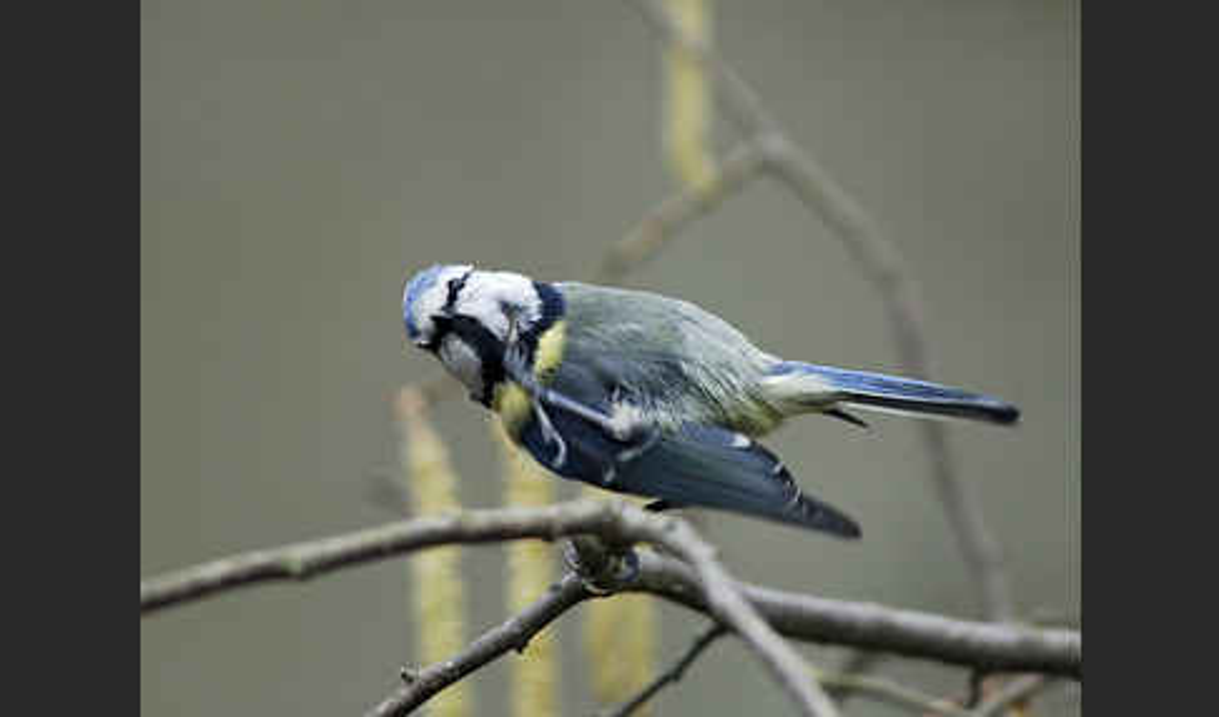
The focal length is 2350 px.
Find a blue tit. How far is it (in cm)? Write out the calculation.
Pixel: (650, 387)
Edges: (410, 327), (1012, 422)
Size in pixels = √((1012 − 410)² + (422 − 327)²) = 609 px
Real size ≈ 11.0 cm
Depth = focal length × real size ÷ size in pixels = 2350 × 11.0 ÷ 609 = 42.4 cm
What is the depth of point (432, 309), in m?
0.412
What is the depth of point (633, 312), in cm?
42.9
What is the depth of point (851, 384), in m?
0.425
